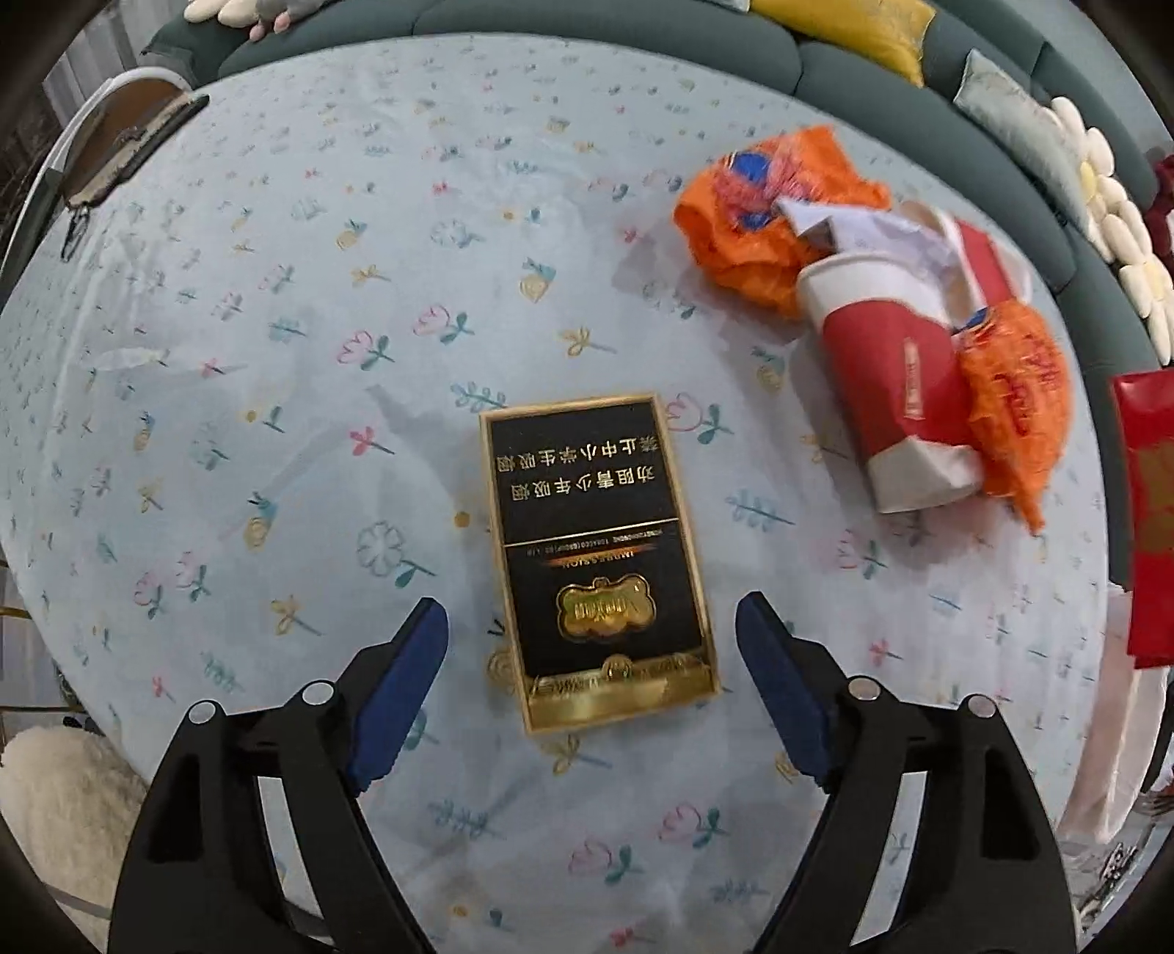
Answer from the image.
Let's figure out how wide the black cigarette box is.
2.0 inches
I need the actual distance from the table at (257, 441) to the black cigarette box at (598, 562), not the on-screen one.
5.1 inches
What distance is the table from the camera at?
5.2 inches
